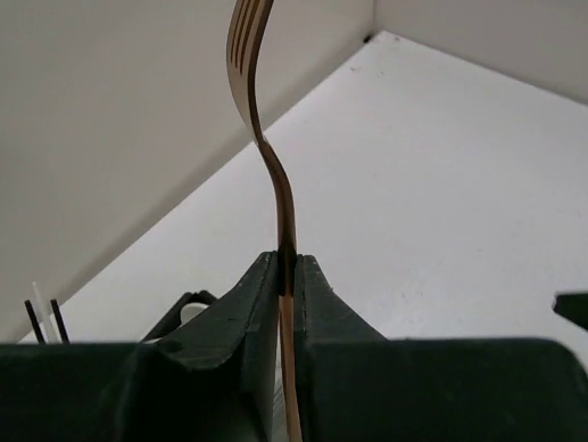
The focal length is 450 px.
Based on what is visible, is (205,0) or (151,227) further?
(151,227)

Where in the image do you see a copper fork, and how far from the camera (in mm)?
(243, 71), 115 mm

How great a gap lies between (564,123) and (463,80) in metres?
0.148

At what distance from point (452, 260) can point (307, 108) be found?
29.9cm

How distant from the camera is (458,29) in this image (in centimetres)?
63.5

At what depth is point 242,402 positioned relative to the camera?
2.51 inches

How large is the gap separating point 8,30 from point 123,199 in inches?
8.31

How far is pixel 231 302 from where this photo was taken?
10.0 centimetres

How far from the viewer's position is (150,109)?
1.540 feet

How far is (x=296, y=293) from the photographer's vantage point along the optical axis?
105 millimetres

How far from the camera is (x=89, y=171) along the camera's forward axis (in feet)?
1.477

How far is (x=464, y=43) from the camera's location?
64.6 cm

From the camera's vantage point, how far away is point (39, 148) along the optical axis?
396 millimetres

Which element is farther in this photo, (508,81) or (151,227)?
(508,81)

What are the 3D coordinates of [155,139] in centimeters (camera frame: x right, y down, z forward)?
(-15.4, -9.0, 49.5)

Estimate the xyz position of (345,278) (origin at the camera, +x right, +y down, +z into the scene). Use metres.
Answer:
(0.055, 0.061, 0.477)

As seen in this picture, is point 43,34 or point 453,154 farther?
point 453,154

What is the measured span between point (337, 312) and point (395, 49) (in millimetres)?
683
